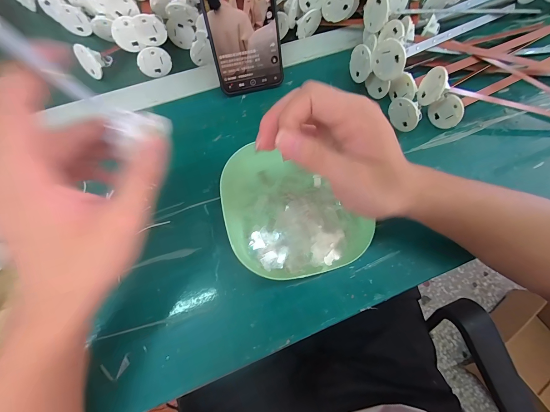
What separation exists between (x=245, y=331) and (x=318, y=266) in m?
0.09

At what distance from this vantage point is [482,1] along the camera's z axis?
338 mm

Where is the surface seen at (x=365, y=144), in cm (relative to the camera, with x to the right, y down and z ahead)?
(5.6, -3.8, 15.9)

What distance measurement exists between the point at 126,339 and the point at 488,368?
49.3 cm

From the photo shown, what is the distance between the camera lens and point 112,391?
22.2 centimetres

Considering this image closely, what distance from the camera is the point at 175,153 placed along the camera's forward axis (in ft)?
0.94

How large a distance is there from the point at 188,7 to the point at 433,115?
31.1cm

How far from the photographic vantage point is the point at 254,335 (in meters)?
0.24

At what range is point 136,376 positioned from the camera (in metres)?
0.23

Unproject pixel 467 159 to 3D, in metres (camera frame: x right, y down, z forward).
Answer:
(0.228, -0.055, 0.304)

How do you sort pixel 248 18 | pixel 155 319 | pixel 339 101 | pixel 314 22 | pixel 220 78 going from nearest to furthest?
pixel 339 101, pixel 155 319, pixel 248 18, pixel 220 78, pixel 314 22

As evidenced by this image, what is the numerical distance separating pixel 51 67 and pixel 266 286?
22.5 centimetres

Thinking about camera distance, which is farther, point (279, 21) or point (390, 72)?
point (279, 21)

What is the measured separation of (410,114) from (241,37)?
20.3 centimetres

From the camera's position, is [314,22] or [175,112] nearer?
[175,112]

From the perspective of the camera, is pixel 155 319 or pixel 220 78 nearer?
pixel 155 319

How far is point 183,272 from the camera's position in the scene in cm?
25.5

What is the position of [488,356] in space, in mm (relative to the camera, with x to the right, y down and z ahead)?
(322, 228, 389)

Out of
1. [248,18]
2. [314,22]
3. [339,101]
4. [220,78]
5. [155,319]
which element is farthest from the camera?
[314,22]

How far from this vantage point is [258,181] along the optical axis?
28.0 centimetres

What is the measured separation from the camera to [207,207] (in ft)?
0.90

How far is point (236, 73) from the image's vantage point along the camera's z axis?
29.6 cm

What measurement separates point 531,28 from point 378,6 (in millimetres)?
234
